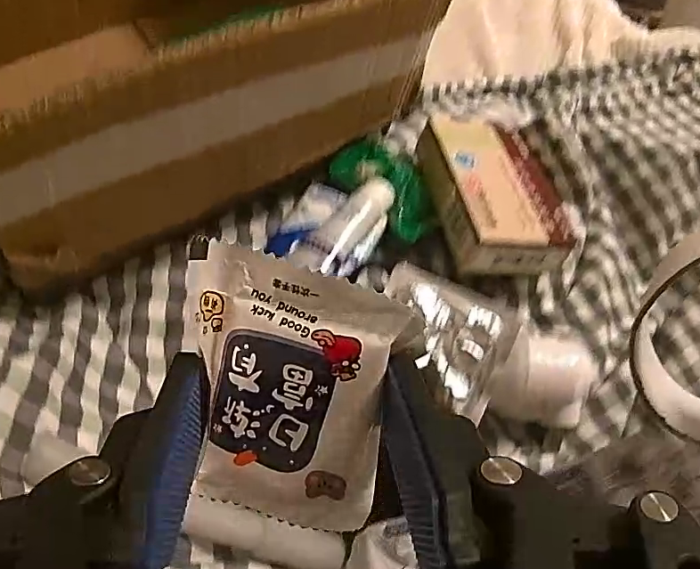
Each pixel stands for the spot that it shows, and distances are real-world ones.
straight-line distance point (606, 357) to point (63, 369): 28.8 cm.
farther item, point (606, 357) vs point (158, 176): Point (606, 357).
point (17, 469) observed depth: 16.9 cm.
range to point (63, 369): 21.0 cm.
